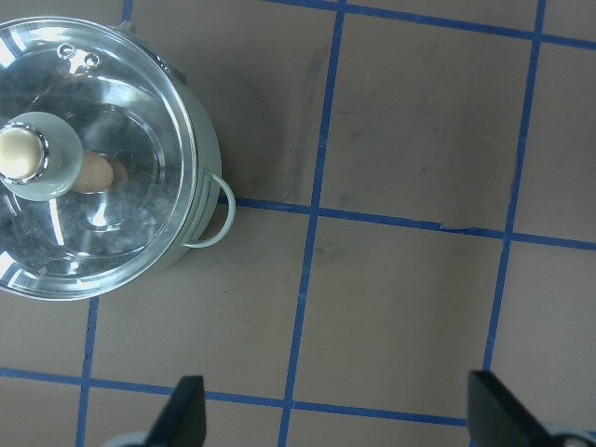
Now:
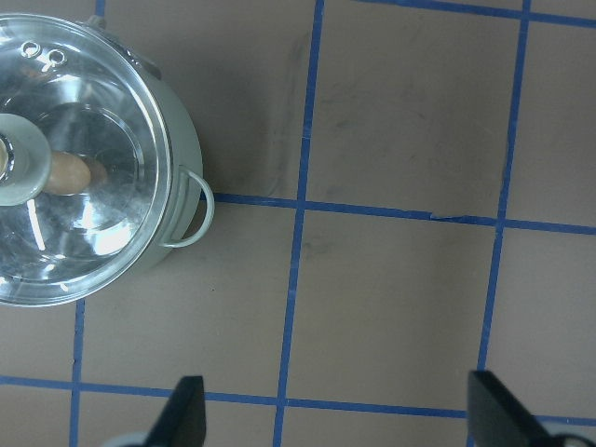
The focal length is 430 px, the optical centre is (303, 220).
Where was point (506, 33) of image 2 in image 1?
[518, 52]
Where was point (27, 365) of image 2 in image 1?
[39, 359]
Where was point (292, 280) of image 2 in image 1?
[303, 285]
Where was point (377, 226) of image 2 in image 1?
[388, 235]
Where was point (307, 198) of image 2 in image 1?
[321, 205]
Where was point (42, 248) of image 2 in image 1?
[61, 244]
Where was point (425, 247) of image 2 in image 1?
[433, 256]
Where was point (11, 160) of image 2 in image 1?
[46, 157]
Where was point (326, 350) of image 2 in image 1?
[333, 355]
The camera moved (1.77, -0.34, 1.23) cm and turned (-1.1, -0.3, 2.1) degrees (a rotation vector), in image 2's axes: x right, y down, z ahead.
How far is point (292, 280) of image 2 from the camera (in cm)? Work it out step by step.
In image 1: (303, 285)
Lens distortion: small
With the camera's turn undone = (303, 285) rotated by (1.1, 0.3, -2.1) degrees = (307, 276)
Parallax in x = 307 - 292 = 15 px
Pixels from centre = 307 - 303 = 4 px
Depth = (focal length × move right - pixels from centre × move ahead) / parallax = (430 × 1.77 - 4 × 1.23) / 15 = (761.1 - 4.92) / 15 = 756.18 / 15 = 50.4 cm
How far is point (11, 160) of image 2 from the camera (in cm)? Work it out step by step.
In image 1: (46, 157)
Lens distortion: small
With the camera's turn undone = (46, 157) rotated by (1.1, 0.3, -2.1) degrees = (46, 158)
Parallax in x = 46 - 11 = 35 px
Pixels from centre = 46 - 303 = -257 px
Depth = (focal length × move right - pixels from centre × move ahead) / parallax = (430 × 1.77 - (-257) × 1.23) / 35 = (761.1 - (-316.11)) / 35 = 1077.21 / 35 = 30.8 cm
